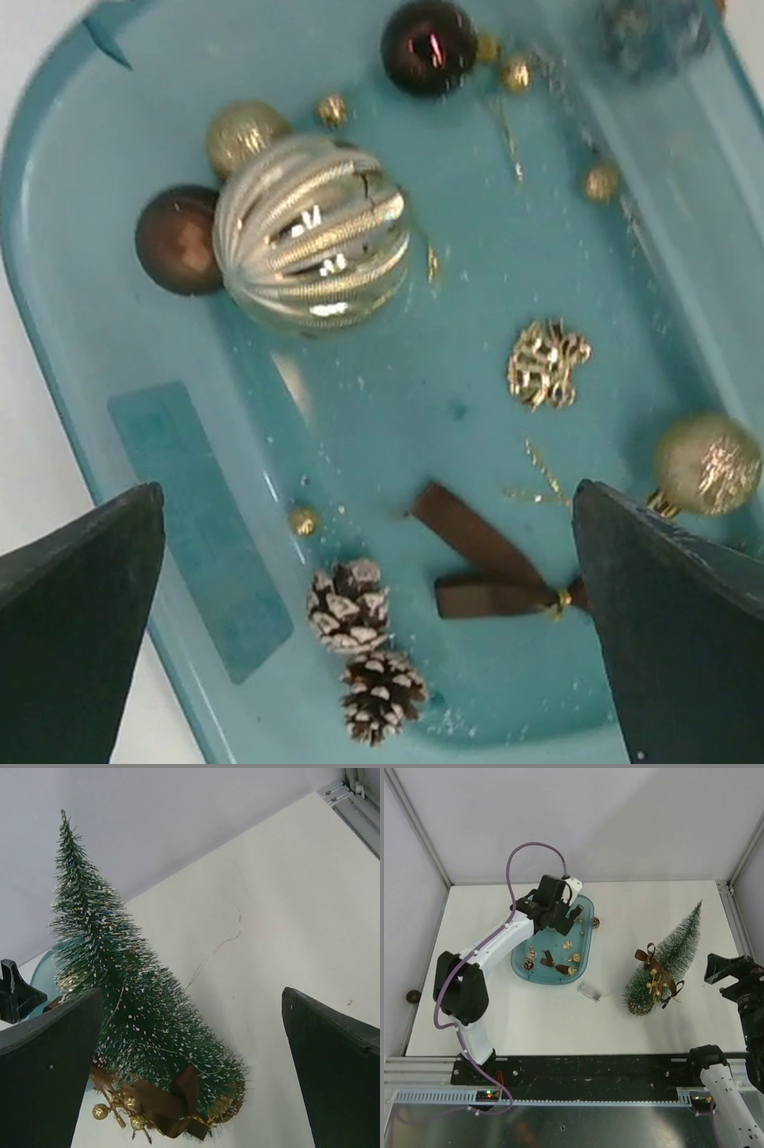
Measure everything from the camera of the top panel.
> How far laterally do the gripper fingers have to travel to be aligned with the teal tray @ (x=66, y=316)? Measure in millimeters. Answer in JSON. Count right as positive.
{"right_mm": -118}
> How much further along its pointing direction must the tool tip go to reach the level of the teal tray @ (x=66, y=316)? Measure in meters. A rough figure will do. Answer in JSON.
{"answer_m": 0.12}
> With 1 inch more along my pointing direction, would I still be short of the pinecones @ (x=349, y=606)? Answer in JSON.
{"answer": true}
